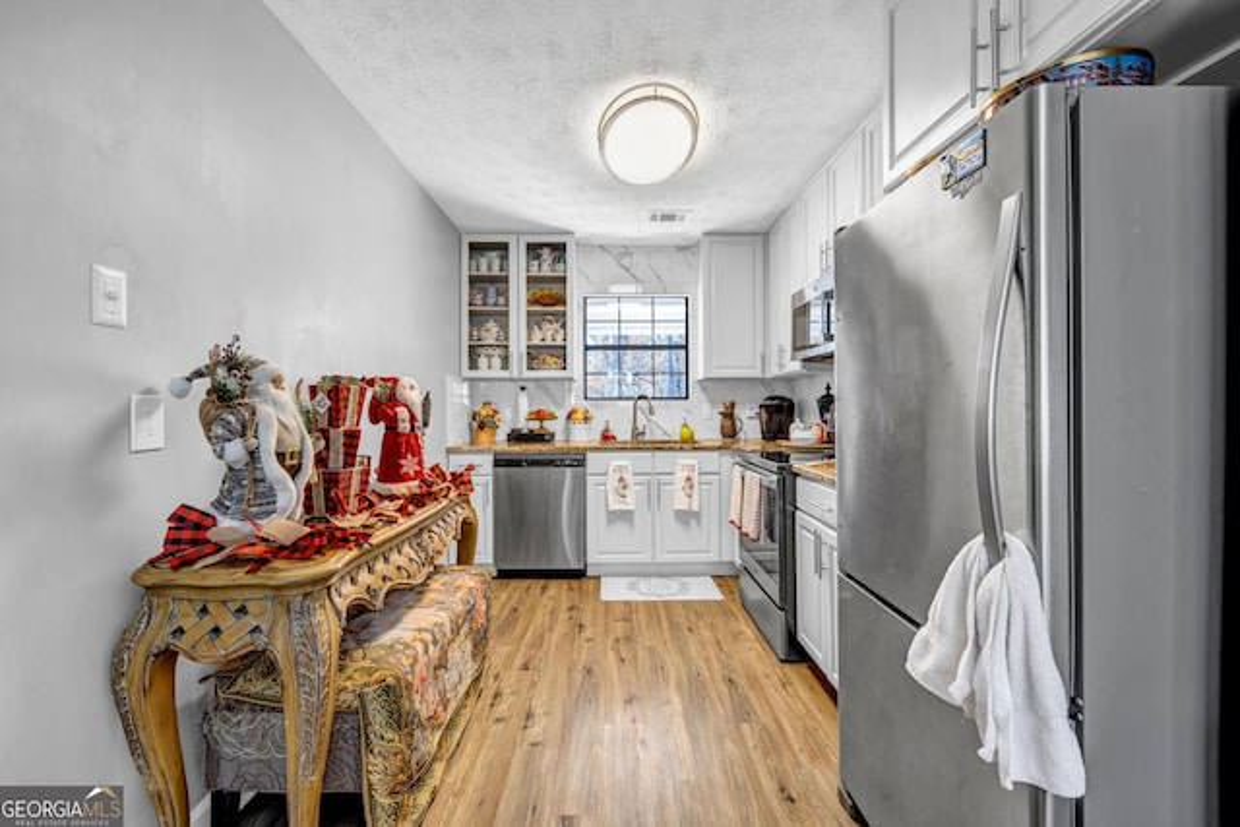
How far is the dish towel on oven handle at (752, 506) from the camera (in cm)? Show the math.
Opposite edges: (751, 471), (751, 540)
True size: about 37.4 cm
Size in the image = 540 - 471 = 69 px
Focal length: about 580 px
Depth = focal length * true size / size in the image = 580 * 37.4 / 69 = 314.4 cm
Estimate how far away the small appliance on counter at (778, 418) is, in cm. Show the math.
Opposite edges: (776, 395), (776, 441)
True size: about 34.0 cm
Size in the image = 441 - 395 = 46 px
Depth = focal length * true size / size in the image = 580 * 34.0 / 46 = 428.7 cm
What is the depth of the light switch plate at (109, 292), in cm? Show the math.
Opposite edges: (109, 267), (109, 327)
True size: about 13.3 cm
Size in the image = 327 - 267 = 60 px
Depth = focal length * true size / size in the image = 580 * 13.3 / 60 = 128.6 cm
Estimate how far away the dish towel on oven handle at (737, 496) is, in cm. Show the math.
Opposite edges: (738, 465), (734, 527)
True size: about 36.9 cm
Size in the image = sqrt((738 - 734)^2 + (527 - 465)^2) = 62 px
Depth = focal length * true size / size in the image = 580 * 36.9 / 62 = 345.2 cm
